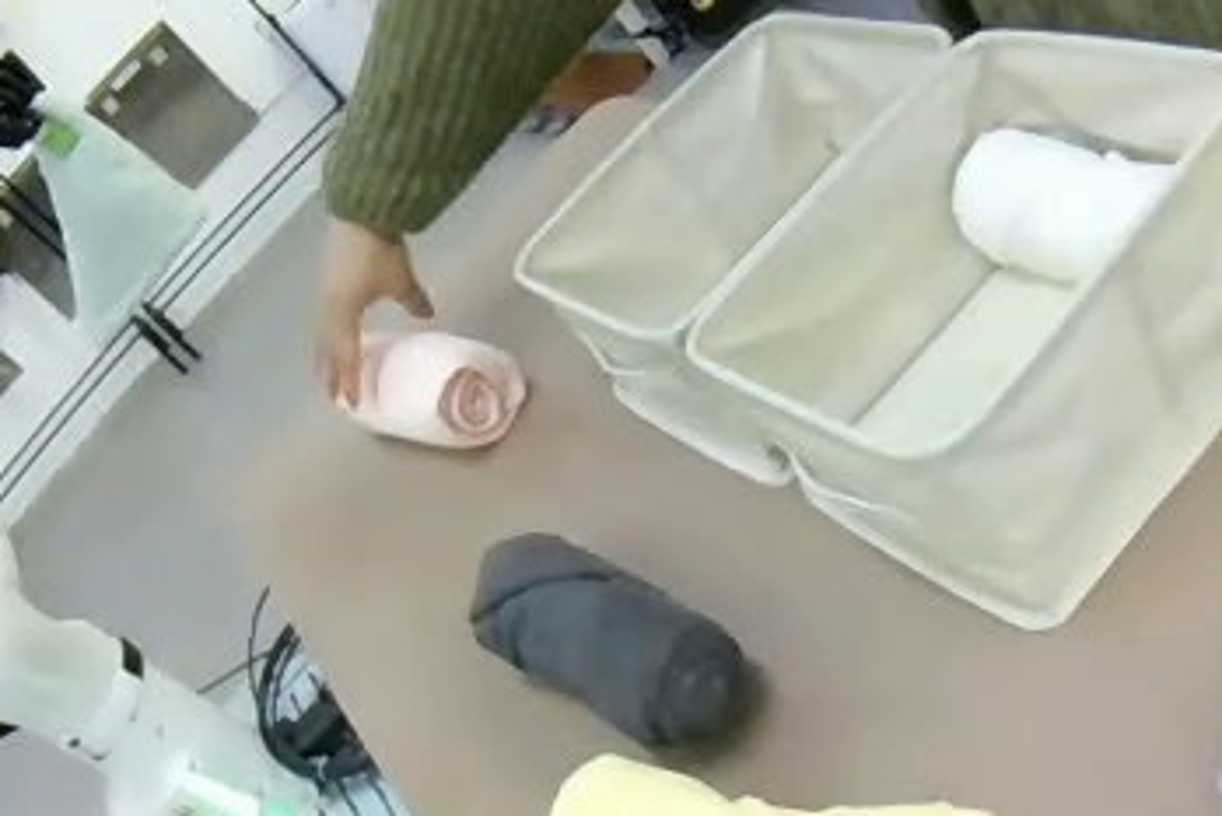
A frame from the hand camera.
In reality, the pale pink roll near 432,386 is 8.6 cm wide.
